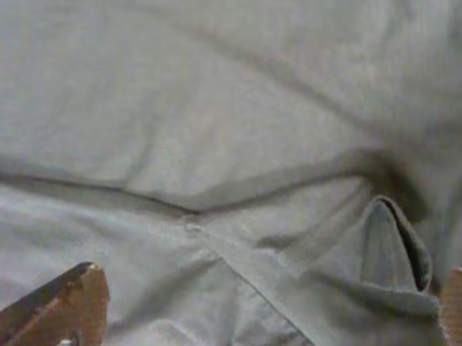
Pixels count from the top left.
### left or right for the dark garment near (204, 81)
Left for the dark garment near (204, 81).

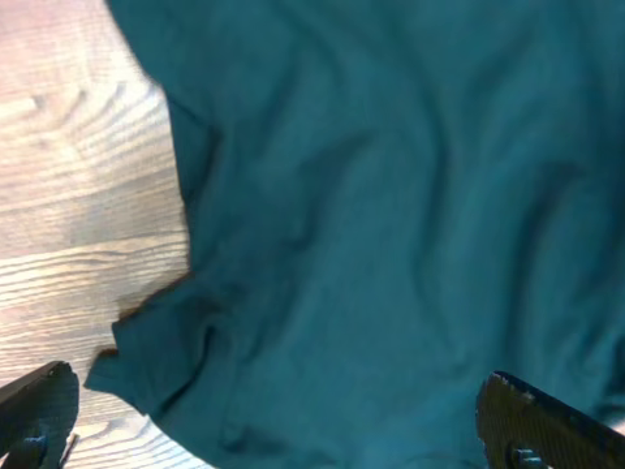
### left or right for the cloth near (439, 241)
Right for the cloth near (439, 241).

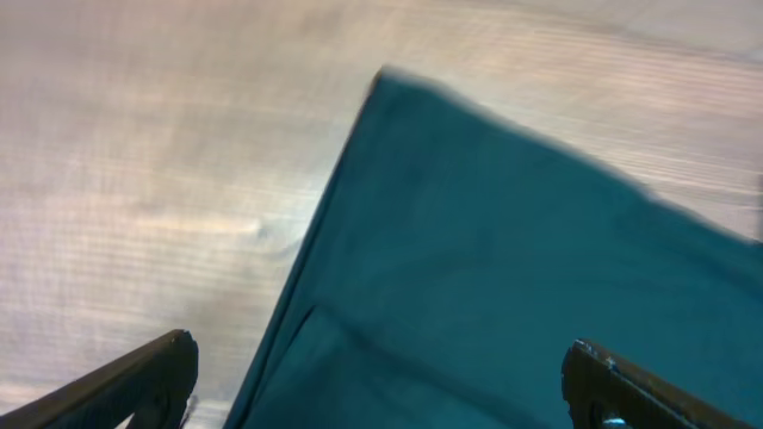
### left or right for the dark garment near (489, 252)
Right for the dark garment near (489, 252).

